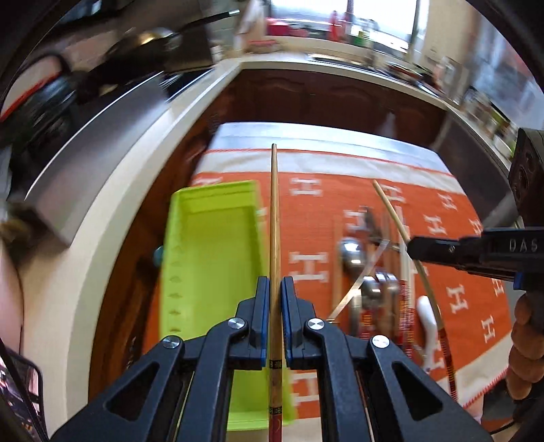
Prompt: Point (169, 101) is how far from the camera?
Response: 37.8 cm

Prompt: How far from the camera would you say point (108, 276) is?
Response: 18.2 cm

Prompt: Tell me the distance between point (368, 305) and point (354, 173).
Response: 25.5 cm

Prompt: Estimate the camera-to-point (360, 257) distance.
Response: 26.3 cm

